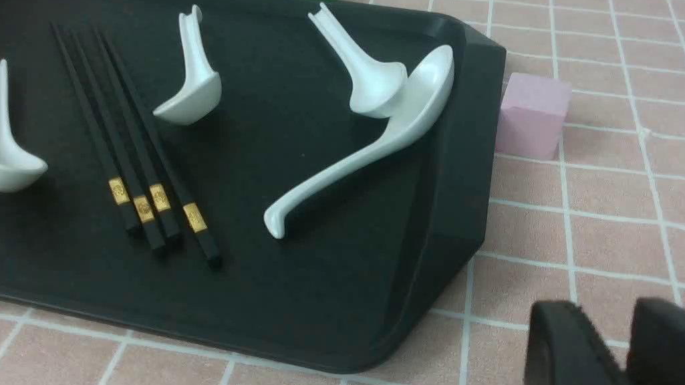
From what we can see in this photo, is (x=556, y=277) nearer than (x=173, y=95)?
Yes

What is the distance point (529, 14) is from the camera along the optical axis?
0.480 metres

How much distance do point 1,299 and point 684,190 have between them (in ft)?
1.147

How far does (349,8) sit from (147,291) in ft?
0.881

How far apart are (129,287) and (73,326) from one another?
0.028m

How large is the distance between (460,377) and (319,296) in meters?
0.072

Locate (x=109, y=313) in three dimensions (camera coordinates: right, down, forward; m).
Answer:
(-0.101, 0.052, 0.265)

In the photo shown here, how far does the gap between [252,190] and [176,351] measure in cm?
10.0

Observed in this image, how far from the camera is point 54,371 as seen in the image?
25.6 cm

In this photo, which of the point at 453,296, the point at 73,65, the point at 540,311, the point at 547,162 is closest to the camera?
the point at 540,311

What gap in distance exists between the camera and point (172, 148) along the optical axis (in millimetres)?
357

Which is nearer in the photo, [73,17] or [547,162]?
[547,162]

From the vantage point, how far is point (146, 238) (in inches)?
12.03

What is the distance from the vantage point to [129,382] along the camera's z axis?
25.2 centimetres

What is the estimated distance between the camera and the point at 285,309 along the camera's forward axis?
0.276 m

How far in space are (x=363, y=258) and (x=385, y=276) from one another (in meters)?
0.015

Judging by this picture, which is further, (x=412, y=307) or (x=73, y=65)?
(x=73, y=65)

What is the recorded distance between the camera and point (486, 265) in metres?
0.296

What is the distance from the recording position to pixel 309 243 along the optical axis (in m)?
0.303

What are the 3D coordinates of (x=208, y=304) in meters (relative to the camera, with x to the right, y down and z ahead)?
(-0.061, 0.051, 0.278)

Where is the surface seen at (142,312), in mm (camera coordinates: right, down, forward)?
(-90, 54, 274)

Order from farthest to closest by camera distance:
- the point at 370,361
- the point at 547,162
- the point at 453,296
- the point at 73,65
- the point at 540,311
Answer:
the point at 73,65
the point at 547,162
the point at 453,296
the point at 370,361
the point at 540,311

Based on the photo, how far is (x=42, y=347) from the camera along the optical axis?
0.265m
